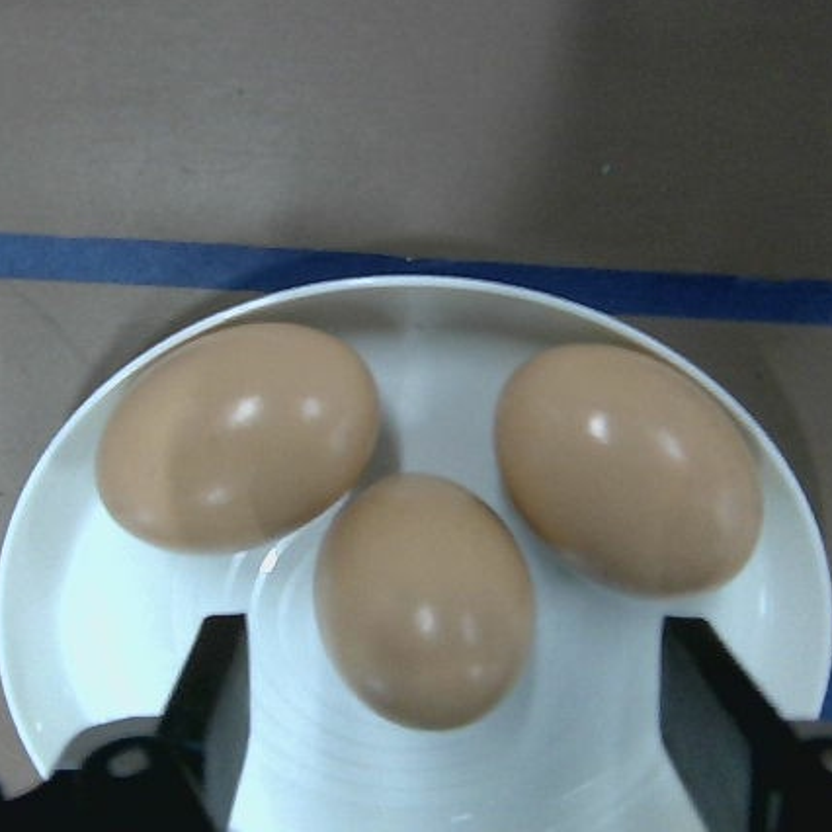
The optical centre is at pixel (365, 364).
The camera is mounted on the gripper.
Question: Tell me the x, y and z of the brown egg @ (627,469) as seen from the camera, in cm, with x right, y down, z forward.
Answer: (4.7, 1.9, 16.1)

